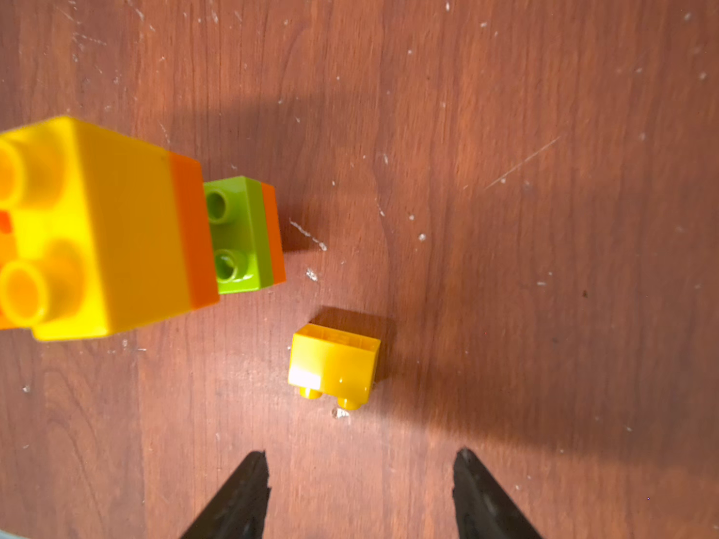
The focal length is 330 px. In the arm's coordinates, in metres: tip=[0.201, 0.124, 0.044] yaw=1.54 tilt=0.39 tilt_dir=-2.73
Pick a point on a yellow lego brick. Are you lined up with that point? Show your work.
Yellow lego brick: pixel (334, 358)
Spot straight below the gripper: (380, 410)
Gap right in the image ~ -0.015 m
Gap up in the image ~ 0.024 m
Image right, in the arm's axes = (cos(yaw), sin(yaw)) = (cos(1.54), sin(1.54)) = (0.031, 1.000)
Image up, in the arm's axes = (-sin(yaw), cos(yaw)) = (-1.000, 0.031)
Move = gap right * image right + gap up * image up = -0.015 * (0.031, 1.000) + 0.024 * (-1.000, 0.031) = (-0.024, -0.014) m
Target = tip + move = (0.201, 0.124) + (-0.024, -0.014) = (0.177, 0.110) m
Distance to move = sqrt((-0.024)**2 + (-0.014)**2) = 0.028 m
Lined up (within 0.02 m)? 0.028 >= 0.02, so no
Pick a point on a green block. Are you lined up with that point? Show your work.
Green block: pixel (234, 195)
Spot straight below the gripper: (380, 410)
Gap right in the image ~ -0.037 m
Gap up in the image ~ 0.074 m
Image right, in the arm's axes = (cos(yaw), sin(yaw)) = (cos(1.54), sin(1.54)) = (0.031, 1.000)
Image up, in the arm's axes = (-sin(yaw), cos(yaw)) = (-1.000, 0.031)
Move = gap right * image right + gap up * image up = -0.037 * (0.031, 1.000) + 0.074 * (-1.000, 0.031) = (-0.075, -0.035) m
Target = tip + move = (0.201, 0.124) + (-0.075, -0.035) = (0.126, 0.089) m
Distance to move = sqrt((-0.075)**2 + (-0.035)**2) = 0.083 m
Lined up (within 0.02 m)? 0.083 >= 0.02, so no
